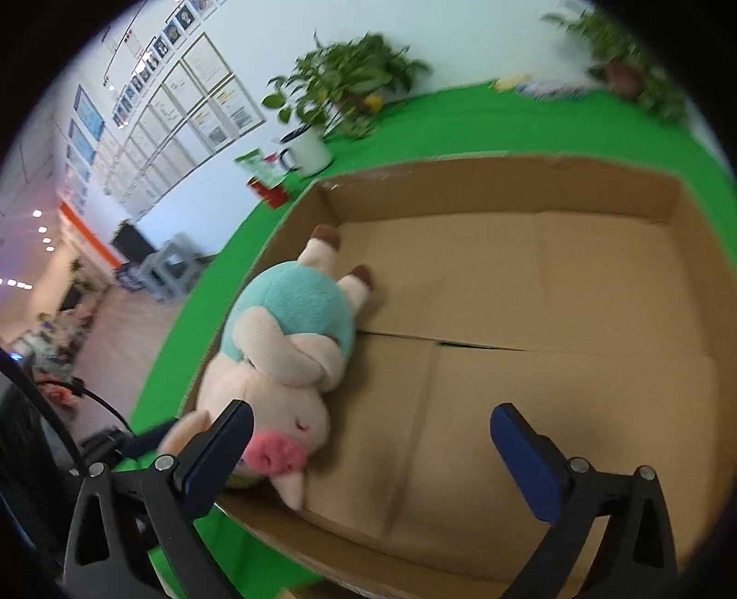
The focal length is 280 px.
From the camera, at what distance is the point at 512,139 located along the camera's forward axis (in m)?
0.400

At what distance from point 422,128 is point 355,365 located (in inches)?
23.81

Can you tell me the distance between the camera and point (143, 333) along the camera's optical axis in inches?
88.14

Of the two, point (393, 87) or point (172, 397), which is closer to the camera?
point (172, 397)

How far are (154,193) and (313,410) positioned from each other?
2.652 m

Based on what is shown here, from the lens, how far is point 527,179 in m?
0.244

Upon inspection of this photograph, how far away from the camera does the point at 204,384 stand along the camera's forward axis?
18.5 centimetres

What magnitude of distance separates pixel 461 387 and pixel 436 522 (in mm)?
105

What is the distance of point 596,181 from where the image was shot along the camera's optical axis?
20.2 centimetres

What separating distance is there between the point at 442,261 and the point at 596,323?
0.166 m

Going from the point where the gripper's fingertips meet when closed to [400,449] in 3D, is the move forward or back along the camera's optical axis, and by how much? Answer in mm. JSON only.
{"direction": "forward", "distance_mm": 66}

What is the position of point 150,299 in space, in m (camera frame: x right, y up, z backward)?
(-2.698, 0.223, -2.646)

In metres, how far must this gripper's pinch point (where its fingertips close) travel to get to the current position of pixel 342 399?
0.114

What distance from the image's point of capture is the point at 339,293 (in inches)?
8.66

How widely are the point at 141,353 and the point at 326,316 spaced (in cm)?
286.0

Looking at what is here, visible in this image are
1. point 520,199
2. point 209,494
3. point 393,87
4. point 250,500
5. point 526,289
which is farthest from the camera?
point 393,87

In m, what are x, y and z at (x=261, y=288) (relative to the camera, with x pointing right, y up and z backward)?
(-0.083, 0.022, -0.199)

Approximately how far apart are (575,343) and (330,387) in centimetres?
19.9

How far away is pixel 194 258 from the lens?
2324 millimetres

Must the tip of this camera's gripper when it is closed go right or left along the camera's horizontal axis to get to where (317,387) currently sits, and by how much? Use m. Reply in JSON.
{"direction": "left", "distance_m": 0.041}

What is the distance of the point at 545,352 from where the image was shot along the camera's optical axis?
190mm

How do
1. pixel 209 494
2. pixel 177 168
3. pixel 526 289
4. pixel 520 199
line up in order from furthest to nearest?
pixel 177 168
pixel 520 199
pixel 526 289
pixel 209 494

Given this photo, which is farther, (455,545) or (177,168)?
(177,168)

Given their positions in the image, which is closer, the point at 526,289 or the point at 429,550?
the point at 429,550

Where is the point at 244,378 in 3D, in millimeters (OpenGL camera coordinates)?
(-84, -40, -168)

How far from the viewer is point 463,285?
25.6 centimetres

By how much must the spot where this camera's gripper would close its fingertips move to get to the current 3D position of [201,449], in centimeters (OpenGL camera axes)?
(-5.4, -0.4, 6.0)
